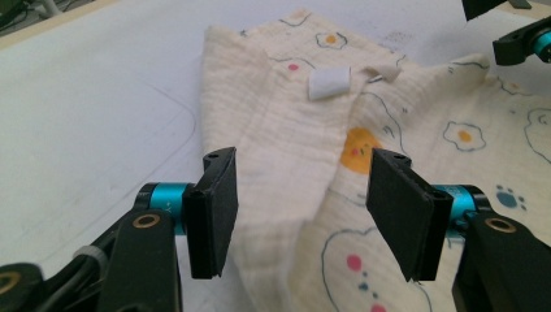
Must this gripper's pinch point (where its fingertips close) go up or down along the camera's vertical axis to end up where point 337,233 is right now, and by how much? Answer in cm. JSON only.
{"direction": "down", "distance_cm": 3.6}

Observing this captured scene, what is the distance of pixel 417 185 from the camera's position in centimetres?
7.7

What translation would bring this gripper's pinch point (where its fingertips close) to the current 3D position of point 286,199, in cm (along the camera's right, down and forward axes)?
(-0.4, 1.7, 4.5)

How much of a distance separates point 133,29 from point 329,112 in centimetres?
23.2

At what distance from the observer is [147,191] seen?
0.078 m

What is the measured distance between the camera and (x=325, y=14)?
0.314 metres

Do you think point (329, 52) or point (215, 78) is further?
point (329, 52)

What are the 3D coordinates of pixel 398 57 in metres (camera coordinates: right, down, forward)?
(0.113, -0.091, 0.260)

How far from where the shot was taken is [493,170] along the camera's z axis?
183 millimetres

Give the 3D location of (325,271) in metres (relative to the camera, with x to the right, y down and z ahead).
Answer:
(0.025, 0.059, 0.144)

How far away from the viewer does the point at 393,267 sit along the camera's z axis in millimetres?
146

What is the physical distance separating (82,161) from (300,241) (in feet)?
0.500

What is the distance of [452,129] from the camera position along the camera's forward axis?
0.206 metres

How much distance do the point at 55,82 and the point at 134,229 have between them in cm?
24.7

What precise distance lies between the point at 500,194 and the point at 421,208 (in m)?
0.143

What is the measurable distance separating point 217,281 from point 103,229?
0.073 metres

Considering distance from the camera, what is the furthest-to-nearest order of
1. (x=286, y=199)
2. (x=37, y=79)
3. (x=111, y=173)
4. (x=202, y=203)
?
(x=37, y=79), (x=111, y=173), (x=286, y=199), (x=202, y=203)

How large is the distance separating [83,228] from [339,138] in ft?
0.530

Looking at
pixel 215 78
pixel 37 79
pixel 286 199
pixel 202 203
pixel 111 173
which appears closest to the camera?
pixel 202 203

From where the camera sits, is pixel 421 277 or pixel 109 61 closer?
pixel 421 277

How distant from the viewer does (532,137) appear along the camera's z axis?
0.661 ft

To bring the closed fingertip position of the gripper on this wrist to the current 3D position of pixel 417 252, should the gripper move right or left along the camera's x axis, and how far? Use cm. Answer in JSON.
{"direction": "right", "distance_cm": 2.7}

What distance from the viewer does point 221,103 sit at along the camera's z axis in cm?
20.4

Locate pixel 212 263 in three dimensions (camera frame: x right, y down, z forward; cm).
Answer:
(-1.6, 2.8, 7.3)

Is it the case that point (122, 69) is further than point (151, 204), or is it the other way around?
point (122, 69)

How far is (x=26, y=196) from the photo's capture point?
0.170 meters

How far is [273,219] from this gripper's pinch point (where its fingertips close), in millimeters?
44
